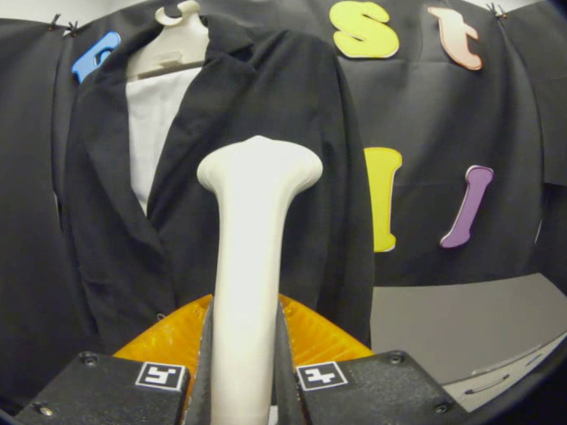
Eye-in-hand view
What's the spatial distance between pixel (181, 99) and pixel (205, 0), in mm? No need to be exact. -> roughly 744 millimeters
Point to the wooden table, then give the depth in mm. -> The camera can't see the wooden table from here.
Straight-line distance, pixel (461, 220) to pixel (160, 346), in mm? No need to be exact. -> roughly 820 millimeters
